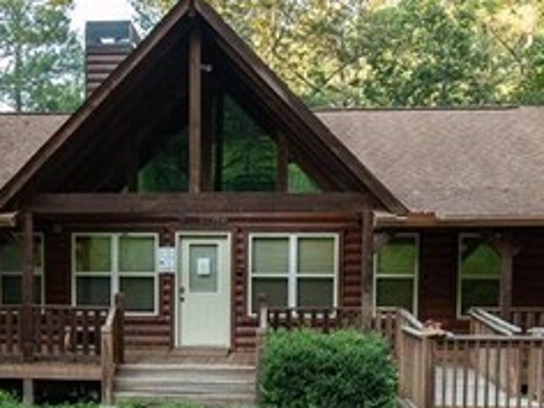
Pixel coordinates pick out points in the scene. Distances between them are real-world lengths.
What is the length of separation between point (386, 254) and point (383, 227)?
1.36m

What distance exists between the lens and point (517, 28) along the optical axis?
30.3 m

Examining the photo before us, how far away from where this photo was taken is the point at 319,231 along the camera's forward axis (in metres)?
13.6

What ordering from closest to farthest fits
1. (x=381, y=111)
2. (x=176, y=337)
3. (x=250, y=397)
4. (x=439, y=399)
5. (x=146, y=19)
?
1. (x=439, y=399)
2. (x=250, y=397)
3. (x=176, y=337)
4. (x=381, y=111)
5. (x=146, y=19)

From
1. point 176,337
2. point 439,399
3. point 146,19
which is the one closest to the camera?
point 439,399

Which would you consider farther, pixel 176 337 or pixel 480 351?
pixel 176 337

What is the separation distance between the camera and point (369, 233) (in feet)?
39.0

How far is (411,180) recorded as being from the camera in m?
14.5

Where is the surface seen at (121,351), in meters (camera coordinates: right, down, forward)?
(-2.44, 2.38, 12.05)

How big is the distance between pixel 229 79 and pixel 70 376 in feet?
18.1

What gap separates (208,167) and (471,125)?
6598 millimetres

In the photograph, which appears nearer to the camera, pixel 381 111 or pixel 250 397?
pixel 250 397

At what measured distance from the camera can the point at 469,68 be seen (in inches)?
1006

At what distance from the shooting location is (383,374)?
9952 millimetres

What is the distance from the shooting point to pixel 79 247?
13675 millimetres

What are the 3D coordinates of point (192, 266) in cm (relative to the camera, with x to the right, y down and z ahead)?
(-142, 112, 1343)

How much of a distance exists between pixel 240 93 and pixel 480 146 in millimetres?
5569

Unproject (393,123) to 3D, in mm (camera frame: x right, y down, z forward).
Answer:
(2613, -1720, 17185)

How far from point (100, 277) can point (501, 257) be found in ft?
22.6

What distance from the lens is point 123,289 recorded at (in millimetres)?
13536

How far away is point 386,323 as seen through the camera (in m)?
11.5

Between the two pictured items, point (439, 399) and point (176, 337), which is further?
point (176, 337)

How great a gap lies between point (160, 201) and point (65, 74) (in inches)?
855
